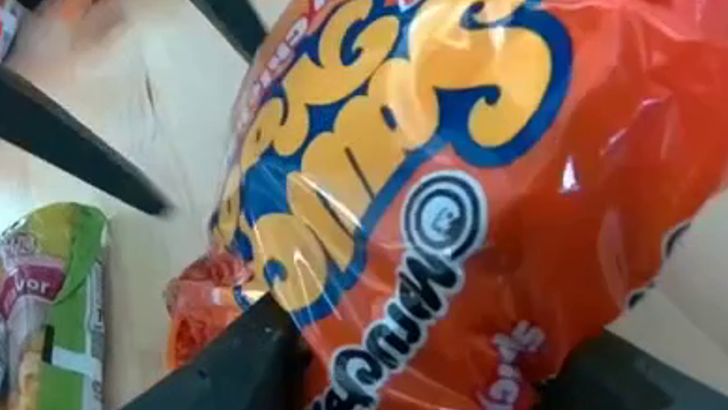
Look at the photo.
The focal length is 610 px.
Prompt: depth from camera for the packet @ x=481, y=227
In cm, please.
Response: 7 cm

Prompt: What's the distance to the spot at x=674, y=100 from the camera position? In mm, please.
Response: 66 mm

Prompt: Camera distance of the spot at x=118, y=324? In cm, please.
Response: 22 cm

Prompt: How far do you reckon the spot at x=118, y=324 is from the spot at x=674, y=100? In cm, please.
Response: 21 cm

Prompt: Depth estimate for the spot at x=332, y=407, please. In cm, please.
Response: 8 cm

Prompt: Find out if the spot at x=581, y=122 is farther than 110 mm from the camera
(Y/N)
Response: N

